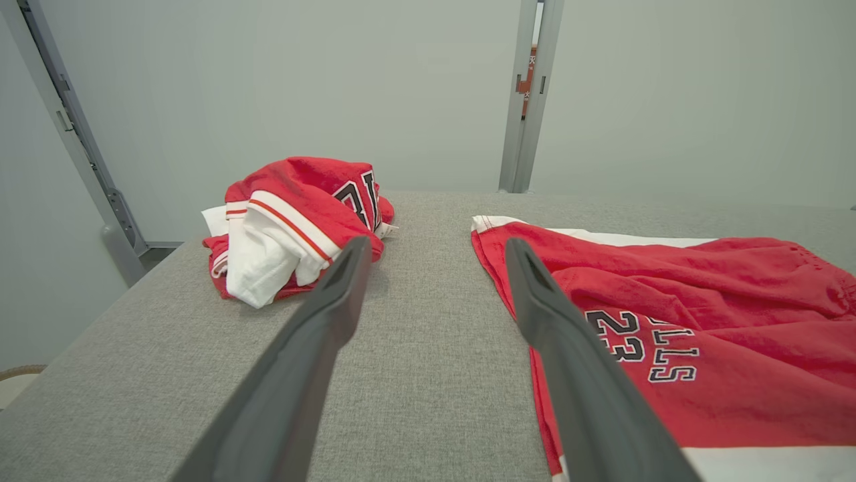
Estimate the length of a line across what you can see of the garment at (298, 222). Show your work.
Real span ≈ 16.1 cm
Endpoints: (209, 261), (378, 188)
Apparent span = √((378 − 209)² + (261 − 188)²) = 184 px
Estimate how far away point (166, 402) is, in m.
0.203
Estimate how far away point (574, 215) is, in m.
0.412
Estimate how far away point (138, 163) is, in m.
0.764
